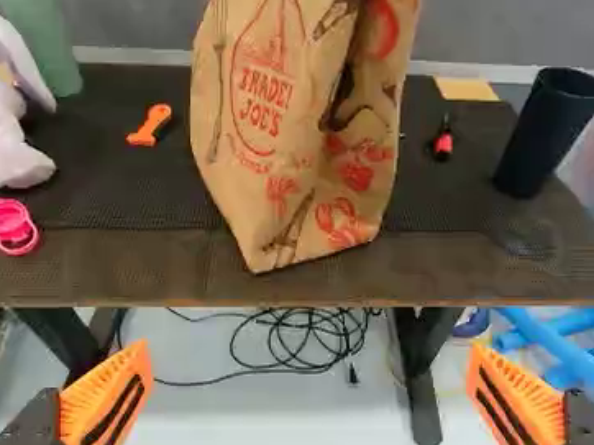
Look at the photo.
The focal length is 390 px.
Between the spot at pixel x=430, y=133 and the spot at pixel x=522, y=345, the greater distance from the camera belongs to the spot at pixel x=522, y=345.
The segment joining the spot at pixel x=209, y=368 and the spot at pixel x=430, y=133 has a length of 0.816 m.
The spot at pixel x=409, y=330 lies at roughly 1.096 m from the camera.
